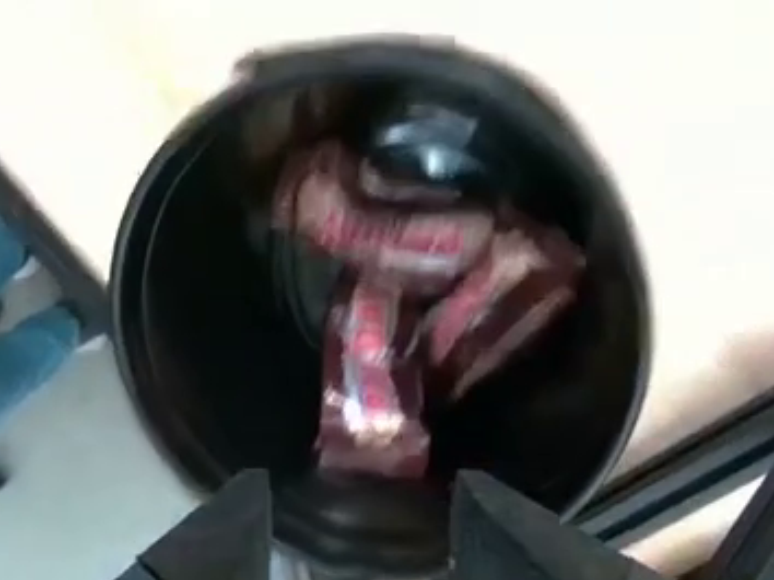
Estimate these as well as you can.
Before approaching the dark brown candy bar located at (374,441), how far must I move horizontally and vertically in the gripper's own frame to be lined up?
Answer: right: 12 mm, down: 48 mm
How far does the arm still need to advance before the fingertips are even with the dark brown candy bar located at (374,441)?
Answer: 129 mm
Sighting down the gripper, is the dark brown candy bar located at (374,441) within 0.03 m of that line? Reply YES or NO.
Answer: NO
